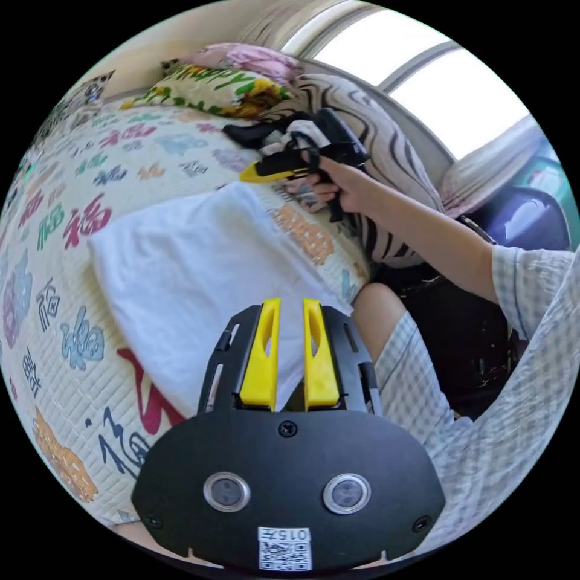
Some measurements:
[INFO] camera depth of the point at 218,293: 28.1 cm
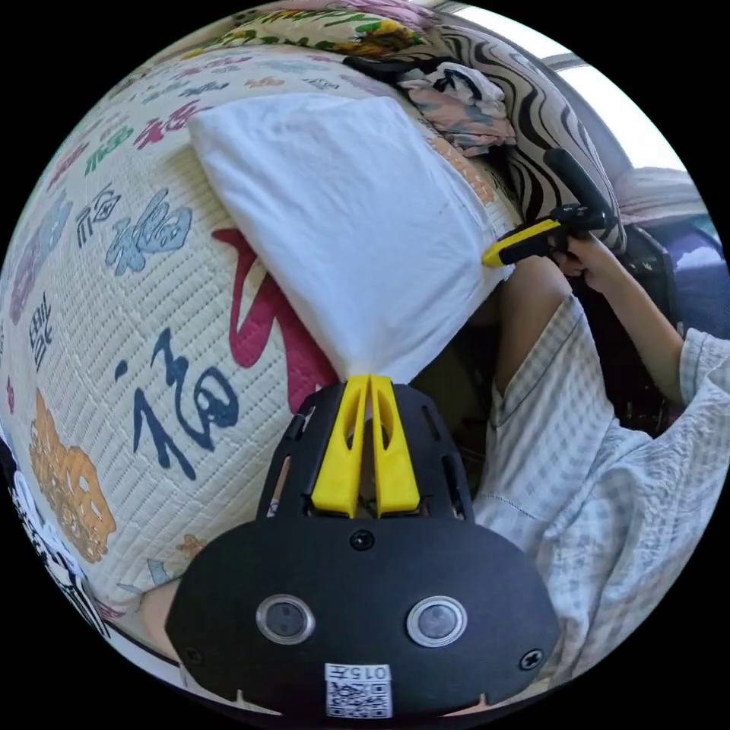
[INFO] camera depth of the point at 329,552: 4.3 cm
